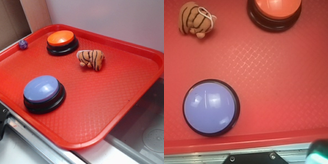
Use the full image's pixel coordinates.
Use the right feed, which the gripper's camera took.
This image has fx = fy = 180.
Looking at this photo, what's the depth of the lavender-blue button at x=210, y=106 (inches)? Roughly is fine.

10

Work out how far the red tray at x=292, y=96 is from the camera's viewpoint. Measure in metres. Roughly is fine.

0.29

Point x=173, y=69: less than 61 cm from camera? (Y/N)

Y.

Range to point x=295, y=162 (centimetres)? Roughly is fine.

28

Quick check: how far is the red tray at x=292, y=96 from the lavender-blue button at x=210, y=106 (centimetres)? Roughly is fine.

13

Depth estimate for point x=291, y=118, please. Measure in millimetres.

287

